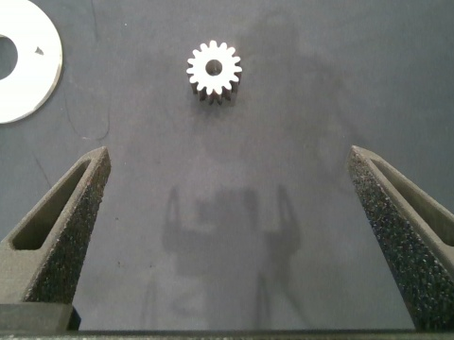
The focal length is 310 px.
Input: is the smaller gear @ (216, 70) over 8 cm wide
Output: No
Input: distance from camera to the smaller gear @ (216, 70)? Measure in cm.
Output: Approx. 29.6 cm
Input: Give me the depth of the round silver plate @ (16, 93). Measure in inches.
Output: Approx. 12.6 in
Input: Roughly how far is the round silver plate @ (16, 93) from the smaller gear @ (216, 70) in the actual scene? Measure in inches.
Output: Approx. 8.2 in
